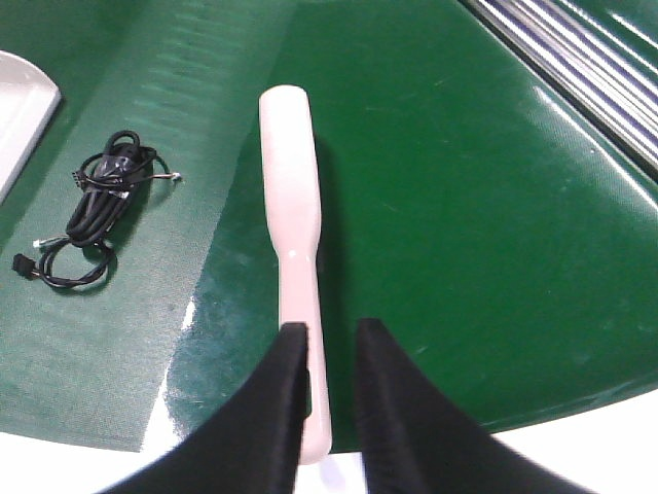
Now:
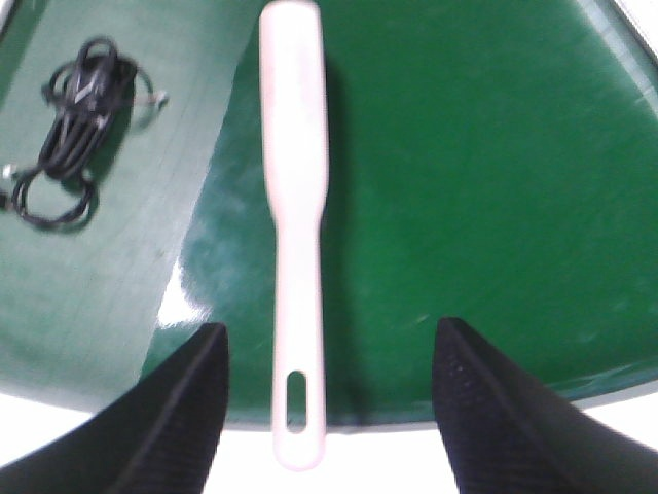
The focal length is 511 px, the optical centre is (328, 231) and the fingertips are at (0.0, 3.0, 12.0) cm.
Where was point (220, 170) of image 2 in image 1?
[226, 231]
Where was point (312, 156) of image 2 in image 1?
[306, 197]
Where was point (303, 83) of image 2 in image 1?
[297, 143]
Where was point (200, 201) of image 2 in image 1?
[209, 258]
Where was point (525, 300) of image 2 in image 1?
[517, 326]
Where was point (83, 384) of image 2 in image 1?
[95, 432]
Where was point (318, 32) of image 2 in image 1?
[307, 107]
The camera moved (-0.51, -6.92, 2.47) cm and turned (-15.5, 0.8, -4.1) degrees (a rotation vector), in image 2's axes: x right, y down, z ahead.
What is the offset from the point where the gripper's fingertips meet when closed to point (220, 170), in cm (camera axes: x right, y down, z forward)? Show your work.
Same point in image 1: (226, 231)
Lens distortion: small
Corrected for the turn = (226, 231) rotated by (15.5, -0.8, 4.1) degrees = (220, 81)
Shift in y = 81 - 170 = -89 px
Pixels from centre = 81 - 231 = -150 px
Depth = (focal length * move down - pixels from centre * move ahead) / shift = (511 * (-6.92) - (-150) * 2.47) / (-89) = (-3536.12 - (-370.5)) / (-89) = -3165.62 / (-89) = 35.6 cm
Right of the camera = (x - centre x) * depth / focal length = (220 - 328) * 35.6 / 511 = -7.5 cm
Down from the camera = (y - centre y) * depth / focal length = (170 - 231) * 35.6 / 511 = -4.2 cm
From the fingertips = (right, down, depth) - fingertips = (-7.5, -4.2, 35.6) - (0.0, 3.0, 12.0) = (-7.5, -7.2, 23.6) cm
Between the fingers? no
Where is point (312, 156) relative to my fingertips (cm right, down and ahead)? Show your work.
Same point in image 1: (306, 197)
Lens distortion: small
Corrected for the turn = (306, 197) rotated by (15.5, -0.8, 4.1) degrees = (305, 50)
Shift in y = 50 - 156 = -106 px
Pixels from centre = 50 - 231 = -181 px
Depth = (focal length * move down - pixels from centre * move ahead) / shift = (511 * (-6.92) - (-181) * 2.47) / (-106) = (-3536.12 - (-447.07)) / (-106) = -3089.05 / (-106) = 29.1 cm
Right of the camera = (x - centre x) * depth / focal length = (312 - 328) * 29.1 / 511 = -0.9 cm
Down from the camera = (y - centre y) * depth / focal length = (156 - 231) * 29.1 / 511 = -4.3 cm
From the fingertips = (right, down, depth) - fingertips = (-0.9, -4.3, 29.1) - (0.0, 3.0, 12.0) = (-0.9, -7.3, 17.1) cm
Between the fingers? no
